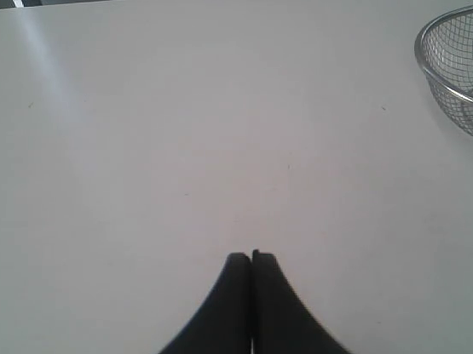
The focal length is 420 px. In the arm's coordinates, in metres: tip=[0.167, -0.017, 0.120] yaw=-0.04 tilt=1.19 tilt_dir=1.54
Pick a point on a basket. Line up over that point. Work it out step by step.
Basket: at (466, 49)
Where the gripper would land: below the image
Offset right in the image ≈ 0.226 m
Offset up in the image ≈ 0.345 m
Image right, in the arm's axes = (cos(yaw), sin(yaw)) = (cos(-0.04), sin(-0.04)) = (0.999, -0.040)
Image up, in the arm's axes = (-sin(yaw), cos(yaw)) = (0.040, 0.999)
Move = offset right × image right + offset up × image up = 0.226 × (0.999, -0.040) + 0.345 × (0.040, 0.999) = (0.240, 0.336) m
New position = tip + move = (0.167, -0.017) + (0.240, 0.336) = (0.407, 0.319) m
Length of the move = √(0.240² + 0.336²) = 0.413 m
Lined up already (within 0.02 m)? 0.413 ≥ 0.02, so no
